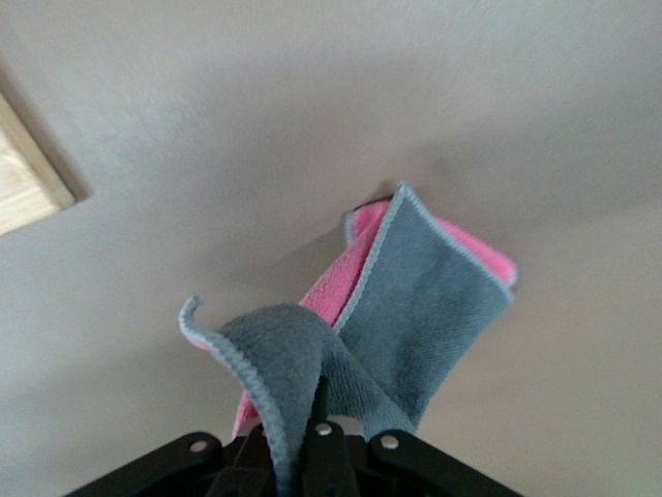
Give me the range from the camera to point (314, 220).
258 mm
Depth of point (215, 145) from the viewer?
241 mm
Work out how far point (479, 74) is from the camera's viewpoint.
208 mm
